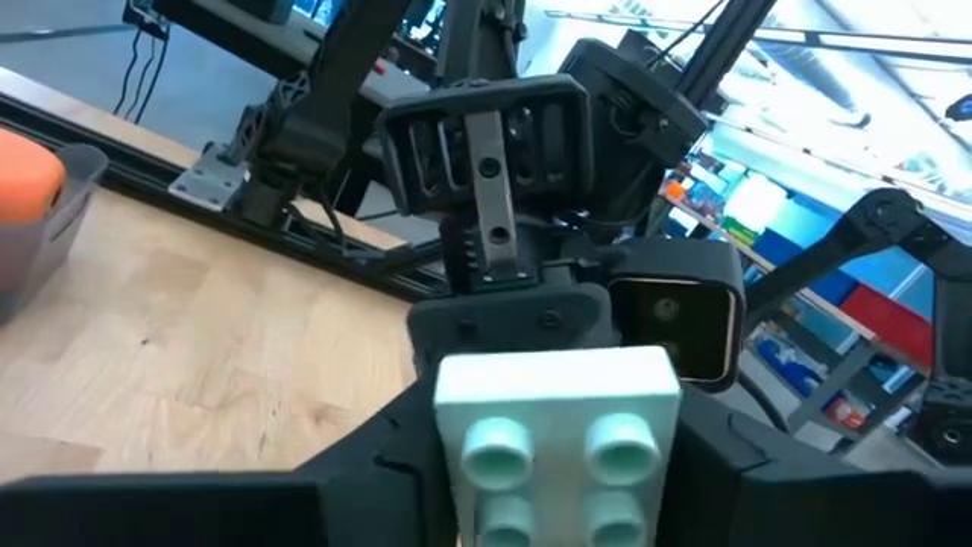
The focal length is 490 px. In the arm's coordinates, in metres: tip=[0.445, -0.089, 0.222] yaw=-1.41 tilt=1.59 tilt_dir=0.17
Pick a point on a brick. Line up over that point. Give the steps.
Brick: pixel (555, 442)
Where the gripper would land: below the image
Error right in the image: about -0.004 m
Error up in the image: about -0.039 m (measured parallel to the ground, though from here the point appears above the landing spot)
Image right, in the arm's axes = (cos(yaw), sin(yaw)) = (cos(-1.41), sin(-1.41)) = (0.160, -0.987)
Image up, in the arm's axes = (-sin(yaw), cos(yaw)) = (0.987, 0.160)
Move = error right * image right + error up * image up = -0.004 * (0.160, -0.987) + (-0.039) * (0.987, 0.160) = (-0.039, -0.002) m
New position = tip + move = (0.445, -0.089) + (-0.039, -0.002) = (0.406, -0.091) m
Distance to move = sqrt((-0.039)^2 + (-0.002)^2) = 0.039 m
Lined up already (within 0.02 m)? 0.039 >= 0.02, so no
